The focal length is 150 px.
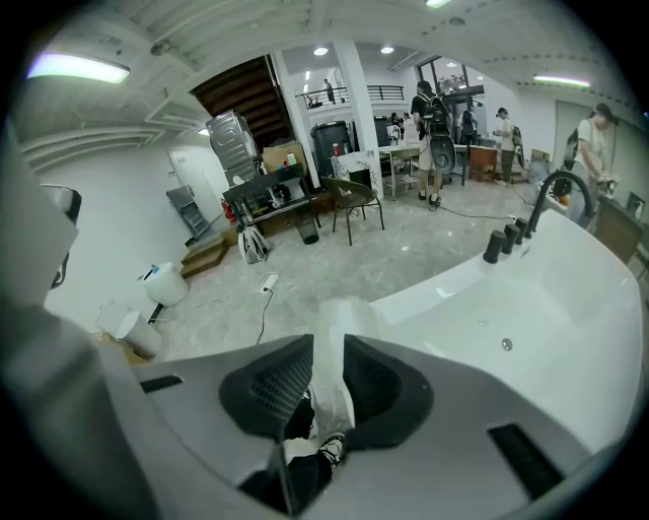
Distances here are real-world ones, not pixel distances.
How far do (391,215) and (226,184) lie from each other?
527.6cm

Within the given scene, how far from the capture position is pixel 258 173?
2.075 metres

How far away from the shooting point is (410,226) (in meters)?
1.534

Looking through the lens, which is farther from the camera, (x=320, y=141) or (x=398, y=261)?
(x=320, y=141)

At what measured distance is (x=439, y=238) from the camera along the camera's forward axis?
4.207 feet

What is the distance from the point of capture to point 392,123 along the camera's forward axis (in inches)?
77.32

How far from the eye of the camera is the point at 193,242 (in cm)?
245.1

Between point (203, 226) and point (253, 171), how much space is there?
1.769 meters

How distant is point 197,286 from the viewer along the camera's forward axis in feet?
5.561

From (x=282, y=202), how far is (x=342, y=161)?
1070 millimetres

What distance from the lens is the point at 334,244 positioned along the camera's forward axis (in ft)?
5.328

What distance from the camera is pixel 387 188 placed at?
2.333 m

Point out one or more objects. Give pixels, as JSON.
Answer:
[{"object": "white bathtub", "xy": [568, 296]}]

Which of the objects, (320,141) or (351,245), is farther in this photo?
(320,141)

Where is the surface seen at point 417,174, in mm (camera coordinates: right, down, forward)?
(1596, -1576, 2328)

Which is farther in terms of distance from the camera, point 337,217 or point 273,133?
point 273,133

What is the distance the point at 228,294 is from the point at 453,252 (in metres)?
2.175

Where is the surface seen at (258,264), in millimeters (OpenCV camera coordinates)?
(-825, 37, 1694)
